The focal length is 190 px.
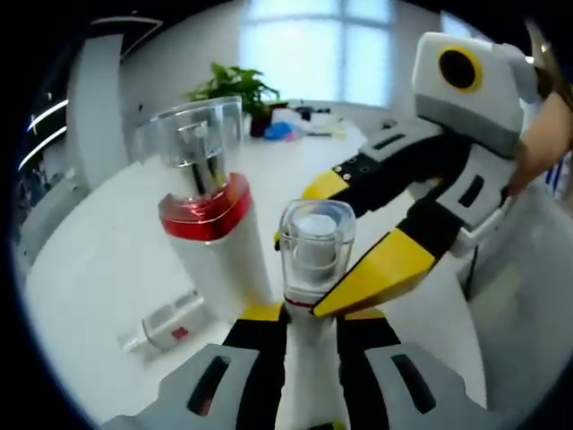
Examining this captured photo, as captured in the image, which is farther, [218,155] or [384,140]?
[384,140]

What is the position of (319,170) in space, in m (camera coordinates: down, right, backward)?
(-0.118, 0.035, -0.438)

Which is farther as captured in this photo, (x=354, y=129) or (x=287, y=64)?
(x=287, y=64)

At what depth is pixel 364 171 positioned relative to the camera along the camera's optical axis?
0.093 metres

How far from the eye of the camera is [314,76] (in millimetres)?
1557

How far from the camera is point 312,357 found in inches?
4.91

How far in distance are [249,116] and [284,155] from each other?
13.93 inches

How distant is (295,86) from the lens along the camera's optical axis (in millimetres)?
1631

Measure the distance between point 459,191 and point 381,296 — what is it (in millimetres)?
60

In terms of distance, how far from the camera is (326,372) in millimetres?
114

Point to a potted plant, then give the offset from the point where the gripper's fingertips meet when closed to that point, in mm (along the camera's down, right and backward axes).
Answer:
(228, 90), offset (-576, -303, -465)

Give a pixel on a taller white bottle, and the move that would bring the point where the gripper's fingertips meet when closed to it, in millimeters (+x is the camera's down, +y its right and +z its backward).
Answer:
(210, 224), offset (-49, -31, 61)

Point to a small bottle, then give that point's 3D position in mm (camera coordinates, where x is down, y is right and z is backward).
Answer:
[309, 269], at (19, 2, -73)

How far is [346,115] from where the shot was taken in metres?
1.798

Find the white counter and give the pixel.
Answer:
[107, 260]

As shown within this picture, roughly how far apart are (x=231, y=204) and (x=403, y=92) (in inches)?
91.30

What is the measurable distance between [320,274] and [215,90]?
0.827 meters

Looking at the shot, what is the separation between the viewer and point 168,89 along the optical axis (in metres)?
1.501

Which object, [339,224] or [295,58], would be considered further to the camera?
[295,58]

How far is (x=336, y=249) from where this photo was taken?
0.070m

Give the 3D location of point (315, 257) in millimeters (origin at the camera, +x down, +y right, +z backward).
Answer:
(14, 4, -70)
